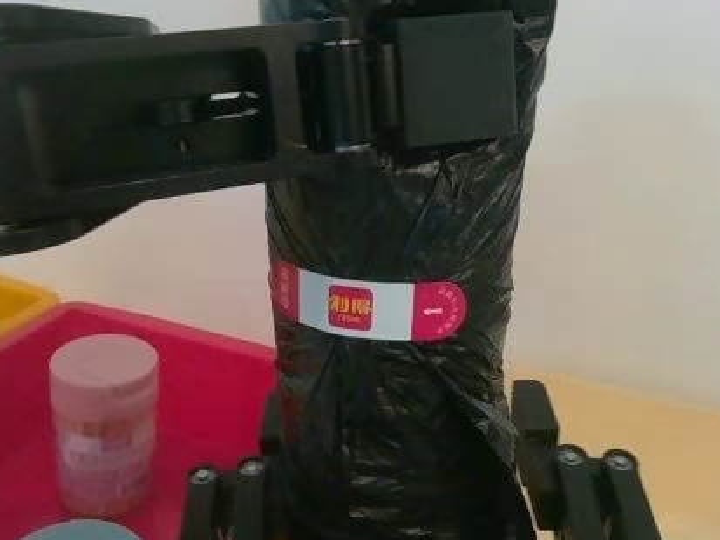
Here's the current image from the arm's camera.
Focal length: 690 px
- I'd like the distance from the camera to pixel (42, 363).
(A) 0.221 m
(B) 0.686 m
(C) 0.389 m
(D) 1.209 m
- C
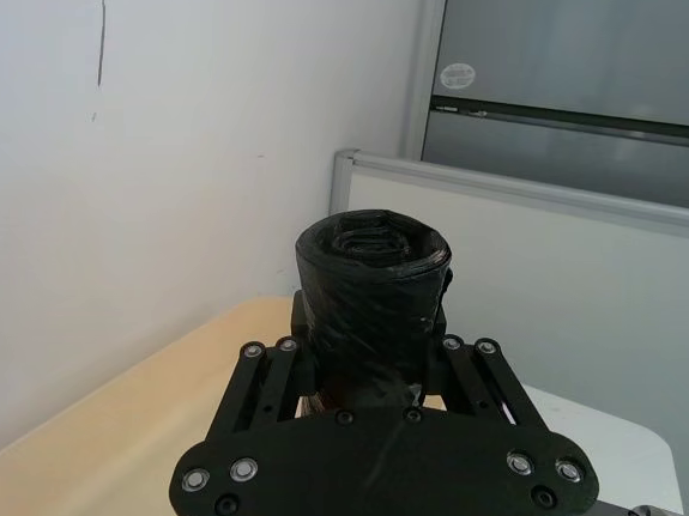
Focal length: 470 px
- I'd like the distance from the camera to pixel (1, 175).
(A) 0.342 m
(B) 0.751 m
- A
